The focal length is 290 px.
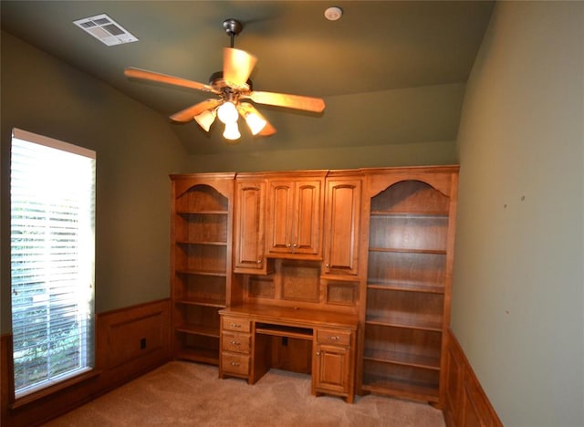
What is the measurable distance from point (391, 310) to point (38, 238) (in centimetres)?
336

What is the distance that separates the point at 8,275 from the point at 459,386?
134 inches

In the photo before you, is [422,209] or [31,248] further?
[422,209]

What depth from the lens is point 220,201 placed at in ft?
12.6

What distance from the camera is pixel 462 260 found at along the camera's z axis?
7.85 feet

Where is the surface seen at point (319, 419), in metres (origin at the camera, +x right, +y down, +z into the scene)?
(0.25, 1.82, 2.61)

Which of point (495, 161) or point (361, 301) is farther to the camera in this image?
point (361, 301)

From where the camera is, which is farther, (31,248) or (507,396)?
(31,248)

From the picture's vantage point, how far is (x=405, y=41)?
206cm

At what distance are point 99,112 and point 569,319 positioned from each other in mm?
3556

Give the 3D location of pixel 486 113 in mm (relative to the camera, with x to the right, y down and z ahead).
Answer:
(1254, -643, 1896)

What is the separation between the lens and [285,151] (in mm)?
3611

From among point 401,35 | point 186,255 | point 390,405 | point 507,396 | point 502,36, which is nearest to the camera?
point 507,396

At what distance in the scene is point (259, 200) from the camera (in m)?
3.37

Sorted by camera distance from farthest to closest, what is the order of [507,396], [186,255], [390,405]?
[186,255] → [390,405] → [507,396]

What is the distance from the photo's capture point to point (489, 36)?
186cm

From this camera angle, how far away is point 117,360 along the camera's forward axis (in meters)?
3.00

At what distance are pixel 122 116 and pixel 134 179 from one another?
2.15 feet

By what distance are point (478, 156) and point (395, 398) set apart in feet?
7.95

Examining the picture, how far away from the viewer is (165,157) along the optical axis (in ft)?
11.9

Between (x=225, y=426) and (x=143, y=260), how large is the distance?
73.8 inches

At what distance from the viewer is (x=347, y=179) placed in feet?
10.1

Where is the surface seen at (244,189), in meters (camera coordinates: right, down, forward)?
(-0.56, -0.28, 3.42)
